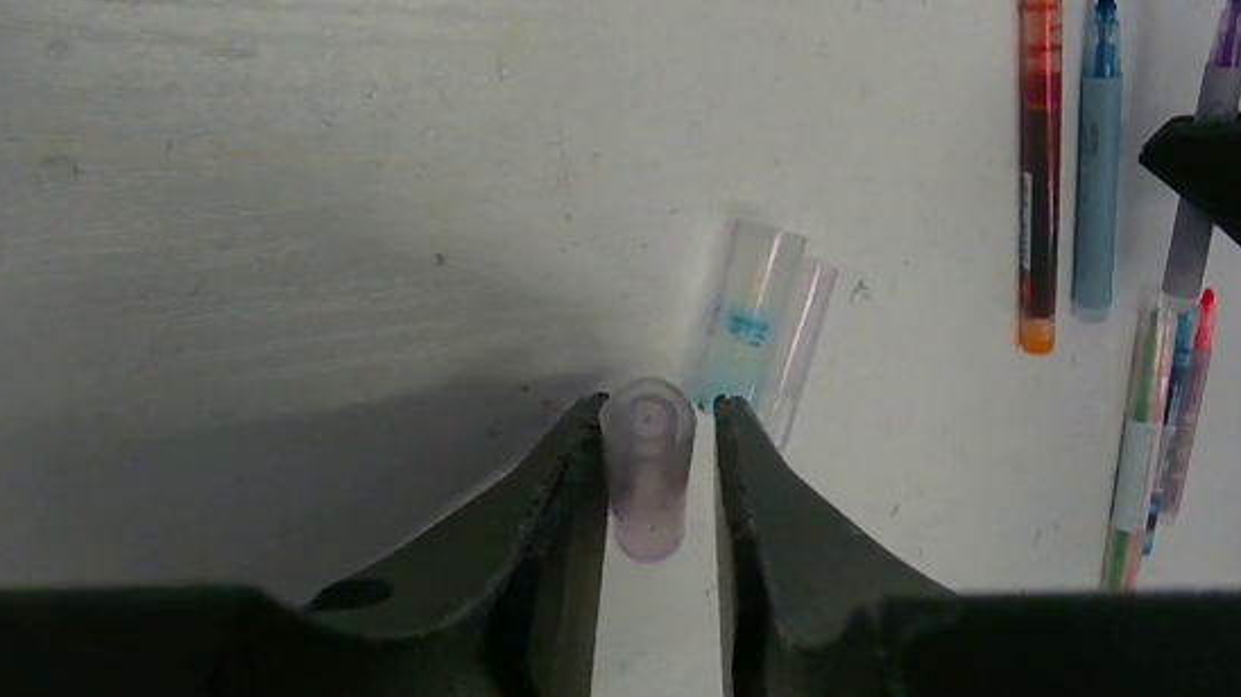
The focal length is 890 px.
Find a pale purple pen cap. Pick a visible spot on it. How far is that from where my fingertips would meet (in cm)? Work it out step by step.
Where the fingertips would meet: pixel (667, 407), depth ≈ 14.8 cm
Pale purple pen cap: pixel (651, 485), depth ≈ 13.4 cm
Forward = object depth - fingertip depth = 13.4 - 14.8 = -1.4 cm
Right of the fingertips ≈ -0.2 cm
Down from the fingertips ≈ 1.0 cm
Total distance = √(forward² + right² + down²) = √((-1.4)² + (-0.2)² + 1.0²) = 1.7 cm
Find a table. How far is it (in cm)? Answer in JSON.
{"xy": [318, 50], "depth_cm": 11.4}
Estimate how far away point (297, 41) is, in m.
0.112
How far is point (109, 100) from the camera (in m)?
0.099
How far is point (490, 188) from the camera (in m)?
0.135
